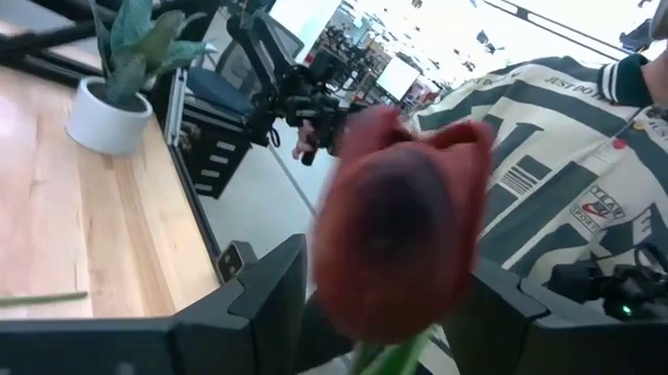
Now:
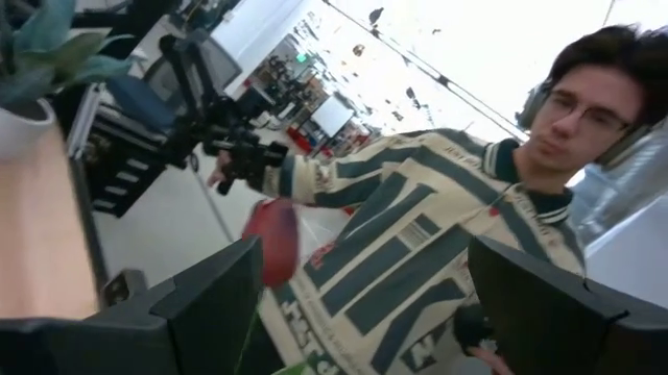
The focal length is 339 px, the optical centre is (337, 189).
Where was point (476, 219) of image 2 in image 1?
[596, 154]
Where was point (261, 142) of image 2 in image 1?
[341, 105]
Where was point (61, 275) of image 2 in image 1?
[180, 249]
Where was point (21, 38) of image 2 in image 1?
[114, 36]
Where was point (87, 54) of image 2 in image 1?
[169, 38]
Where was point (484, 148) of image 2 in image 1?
[600, 71]
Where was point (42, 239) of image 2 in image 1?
[160, 218]
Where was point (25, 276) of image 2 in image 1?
[154, 251]
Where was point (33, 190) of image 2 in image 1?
[146, 176]
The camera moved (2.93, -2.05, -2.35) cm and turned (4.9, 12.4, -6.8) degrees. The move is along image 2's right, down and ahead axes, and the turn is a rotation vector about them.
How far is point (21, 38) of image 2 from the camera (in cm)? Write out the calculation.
Match in image 1: (114, 36)
Lens distortion: small
Corrected for the turn = (114, 36) rotated by (-4.9, -12.4, 6.8) degrees = (26, 12)
Shift in y = 12 - 38 = -26 px
Pixels from centre = 12 - 189 = -177 px
Depth = (focal length · move down - pixels from centre · move ahead) / shift = (339 · (-2.05) - (-177) · (-2.35)) / (-26) = (-694.95 - 415.95) / (-26) = -1110.9 / (-26) = 42.7 cm
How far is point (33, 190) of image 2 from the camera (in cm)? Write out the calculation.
Match in image 1: (146, 176)
Lens distortion: small
Corrected for the turn = (146, 176) rotated by (-4.9, -12.4, 6.8) degrees = (37, 174)
Shift in y = 174 - 190 = -16 px
Pixels from centre = 174 - 189 = -15 px
Depth = (focal length · move down - pixels from centre · move ahead) / shift = (339 · (-2.05) - (-15) · (-2.35)) / (-16) = (-694.95 - 35.25) / (-16) = -730.2 / (-16) = 45.6 cm
